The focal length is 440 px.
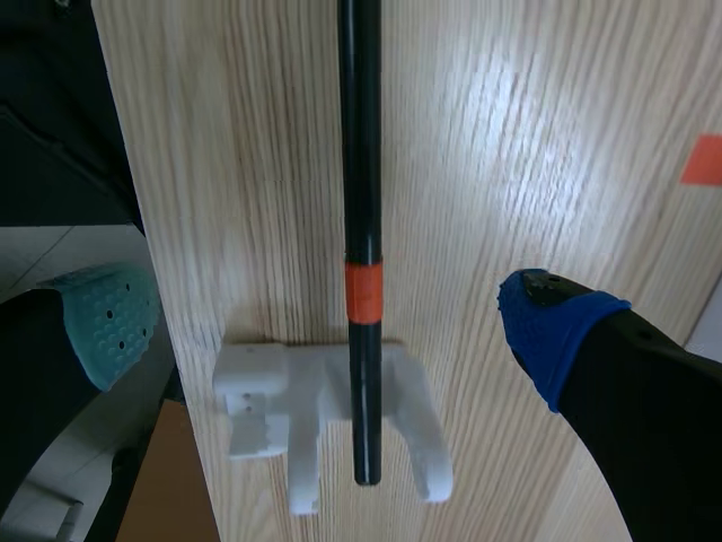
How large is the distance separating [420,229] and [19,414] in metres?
0.12

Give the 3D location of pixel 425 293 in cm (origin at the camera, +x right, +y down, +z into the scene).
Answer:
(2.3, 1.0, 17.9)

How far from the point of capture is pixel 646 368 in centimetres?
7.1

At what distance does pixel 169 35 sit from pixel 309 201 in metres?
0.06

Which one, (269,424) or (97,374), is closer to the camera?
(97,374)

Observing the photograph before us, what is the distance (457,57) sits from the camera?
134 mm

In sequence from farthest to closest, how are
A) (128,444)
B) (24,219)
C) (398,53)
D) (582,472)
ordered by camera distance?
(128,444)
(24,219)
(582,472)
(398,53)

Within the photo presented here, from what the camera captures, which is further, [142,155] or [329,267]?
[329,267]

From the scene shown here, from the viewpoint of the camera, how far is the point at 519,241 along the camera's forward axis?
0.561 feet

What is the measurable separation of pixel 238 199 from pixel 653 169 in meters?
0.15

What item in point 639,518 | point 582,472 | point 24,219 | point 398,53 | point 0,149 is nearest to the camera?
point 639,518

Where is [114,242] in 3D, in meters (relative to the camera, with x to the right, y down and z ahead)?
(-0.536, -0.055, 0.927)

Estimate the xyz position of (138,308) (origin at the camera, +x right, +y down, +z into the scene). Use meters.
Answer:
(-0.055, 0.010, 0.104)

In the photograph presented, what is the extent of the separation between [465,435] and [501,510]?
0.275ft

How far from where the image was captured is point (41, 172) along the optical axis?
0.33 m

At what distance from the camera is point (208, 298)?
169mm

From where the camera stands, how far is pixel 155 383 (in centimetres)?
116.9

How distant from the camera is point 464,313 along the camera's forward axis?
187 millimetres

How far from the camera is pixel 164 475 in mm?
611

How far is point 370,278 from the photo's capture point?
13.6cm

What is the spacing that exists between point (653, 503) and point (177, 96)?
14.9cm

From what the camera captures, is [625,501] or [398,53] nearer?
[625,501]

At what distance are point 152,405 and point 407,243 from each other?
1.27 metres
